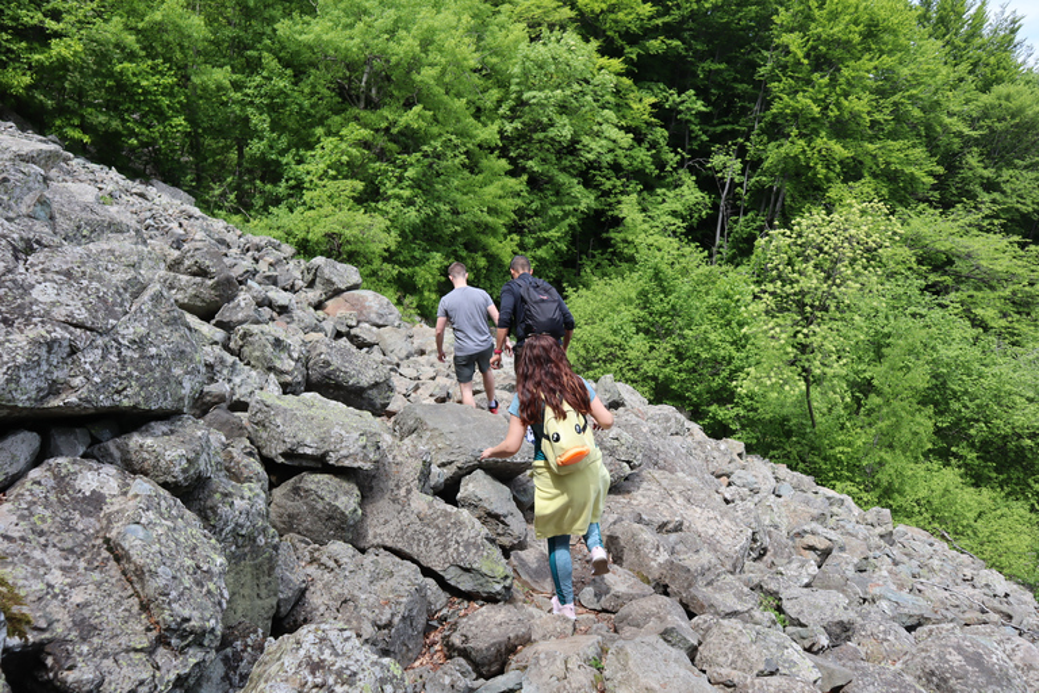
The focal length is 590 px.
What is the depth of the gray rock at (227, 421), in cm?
476.6
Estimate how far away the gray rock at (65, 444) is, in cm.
324.6
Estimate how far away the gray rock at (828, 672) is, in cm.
438.3
